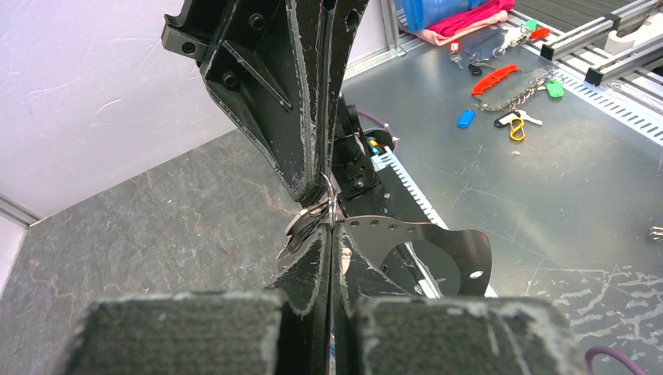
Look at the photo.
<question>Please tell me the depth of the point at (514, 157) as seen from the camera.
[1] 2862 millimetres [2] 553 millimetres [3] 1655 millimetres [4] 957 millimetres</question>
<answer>[2] 553 millimetres</answer>
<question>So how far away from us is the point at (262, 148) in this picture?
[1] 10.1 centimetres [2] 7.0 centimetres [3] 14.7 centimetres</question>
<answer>[3] 14.7 centimetres</answer>
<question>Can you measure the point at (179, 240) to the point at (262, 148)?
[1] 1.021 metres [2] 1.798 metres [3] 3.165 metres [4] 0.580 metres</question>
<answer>[4] 0.580 metres</answer>
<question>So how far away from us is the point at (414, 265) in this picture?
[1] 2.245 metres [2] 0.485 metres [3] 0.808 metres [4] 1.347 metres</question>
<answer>[2] 0.485 metres</answer>
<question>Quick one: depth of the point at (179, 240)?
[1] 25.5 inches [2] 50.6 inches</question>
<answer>[1] 25.5 inches</answer>
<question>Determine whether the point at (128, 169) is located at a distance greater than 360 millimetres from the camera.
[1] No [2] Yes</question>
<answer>[2] Yes</answer>
